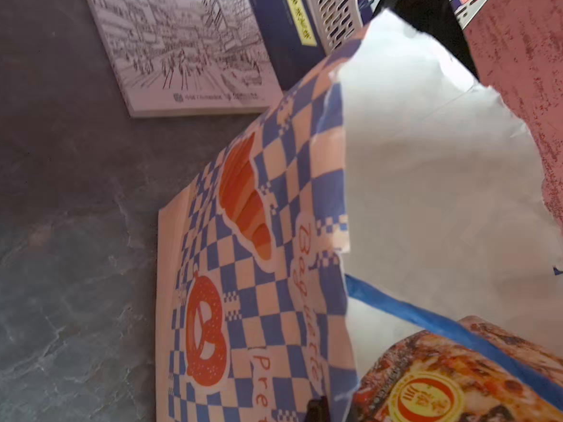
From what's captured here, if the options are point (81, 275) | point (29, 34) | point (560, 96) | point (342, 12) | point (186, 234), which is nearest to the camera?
point (186, 234)

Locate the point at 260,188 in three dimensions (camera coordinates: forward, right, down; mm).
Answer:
(137, -7, -8)

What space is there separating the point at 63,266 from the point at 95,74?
0.574 ft

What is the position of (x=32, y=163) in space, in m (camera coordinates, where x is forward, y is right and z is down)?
(0.298, -0.198, -0.035)

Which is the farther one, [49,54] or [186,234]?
[49,54]

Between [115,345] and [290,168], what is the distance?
0.828ft

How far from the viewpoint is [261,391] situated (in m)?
0.13

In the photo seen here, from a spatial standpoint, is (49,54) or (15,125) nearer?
(15,125)

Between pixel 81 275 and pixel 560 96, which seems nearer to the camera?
pixel 81 275

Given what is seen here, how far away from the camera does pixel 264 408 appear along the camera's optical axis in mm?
131

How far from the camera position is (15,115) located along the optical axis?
303mm

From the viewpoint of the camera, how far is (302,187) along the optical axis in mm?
103

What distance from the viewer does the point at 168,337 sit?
0.24 metres

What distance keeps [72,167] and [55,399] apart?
174 millimetres

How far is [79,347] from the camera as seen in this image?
27.5cm

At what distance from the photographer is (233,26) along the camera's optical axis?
447mm

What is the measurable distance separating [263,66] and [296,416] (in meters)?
0.43

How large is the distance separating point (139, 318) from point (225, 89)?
0.26 metres

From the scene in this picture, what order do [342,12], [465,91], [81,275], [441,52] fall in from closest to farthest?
[441,52] → [465,91] → [81,275] → [342,12]

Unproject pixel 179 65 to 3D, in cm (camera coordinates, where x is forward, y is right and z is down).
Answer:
(38.8, -10.9, -14.9)

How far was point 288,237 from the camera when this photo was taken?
114 mm

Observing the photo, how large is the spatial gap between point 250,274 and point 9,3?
34.3 cm

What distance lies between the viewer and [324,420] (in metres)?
0.08
